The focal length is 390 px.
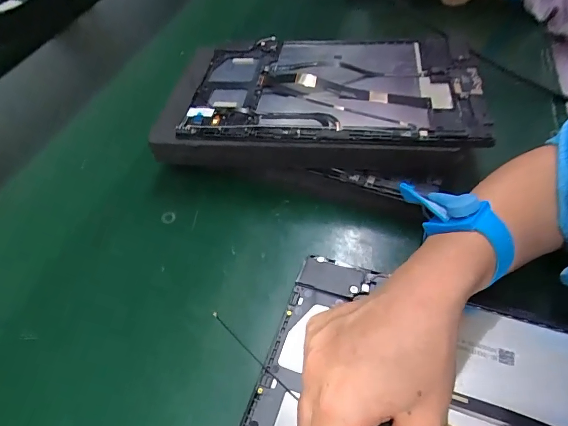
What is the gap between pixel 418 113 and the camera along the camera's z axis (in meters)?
0.30

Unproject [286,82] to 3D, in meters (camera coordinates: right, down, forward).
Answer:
(0.002, -0.113, 0.338)

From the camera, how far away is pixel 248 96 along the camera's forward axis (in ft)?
1.10

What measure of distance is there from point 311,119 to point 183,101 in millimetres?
123

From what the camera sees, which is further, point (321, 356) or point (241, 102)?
point (241, 102)

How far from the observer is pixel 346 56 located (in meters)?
0.36

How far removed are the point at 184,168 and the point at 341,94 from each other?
14.6 cm

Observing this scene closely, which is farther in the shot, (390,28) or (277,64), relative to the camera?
(390,28)

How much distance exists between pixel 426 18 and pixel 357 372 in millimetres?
512

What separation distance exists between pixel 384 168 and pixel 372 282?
0.10m

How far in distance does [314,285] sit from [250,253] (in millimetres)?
70

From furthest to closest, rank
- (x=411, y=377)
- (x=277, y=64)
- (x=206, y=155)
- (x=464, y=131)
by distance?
(x=277, y=64) → (x=206, y=155) → (x=464, y=131) → (x=411, y=377)

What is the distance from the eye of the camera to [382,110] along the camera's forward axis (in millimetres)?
310

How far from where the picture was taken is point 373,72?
0.34 meters

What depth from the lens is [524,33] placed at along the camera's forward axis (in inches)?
18.57

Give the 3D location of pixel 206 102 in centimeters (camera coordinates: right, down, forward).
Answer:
(-6.6, -9.5, 33.5)

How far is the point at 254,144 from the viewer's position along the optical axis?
11.86 inches

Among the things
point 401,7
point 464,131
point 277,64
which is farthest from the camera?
point 401,7

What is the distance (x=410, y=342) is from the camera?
0.16 meters

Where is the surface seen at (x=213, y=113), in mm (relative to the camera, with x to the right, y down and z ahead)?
(-58, -83, 324)

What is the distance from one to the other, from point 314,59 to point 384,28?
9.66 inches

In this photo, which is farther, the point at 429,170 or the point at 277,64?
the point at 277,64

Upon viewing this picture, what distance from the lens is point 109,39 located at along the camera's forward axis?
54.77 inches
